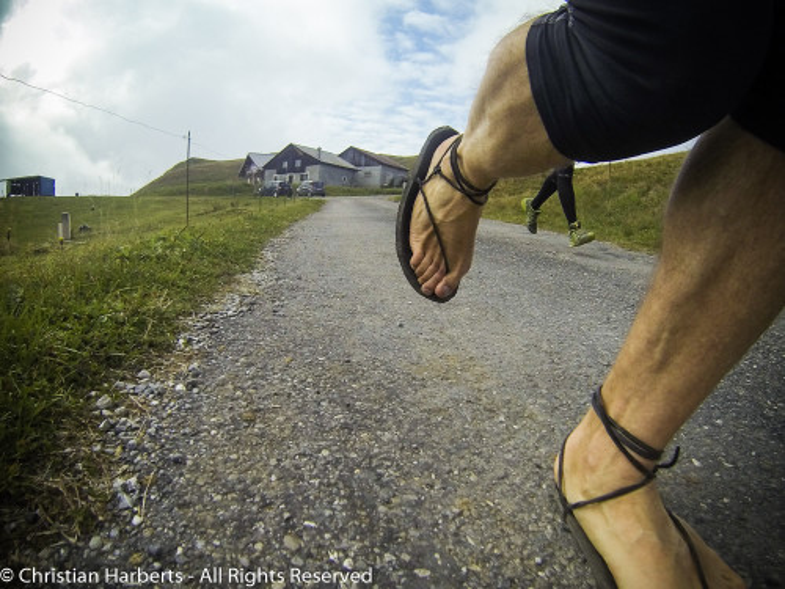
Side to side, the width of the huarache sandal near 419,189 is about 11.8cm.
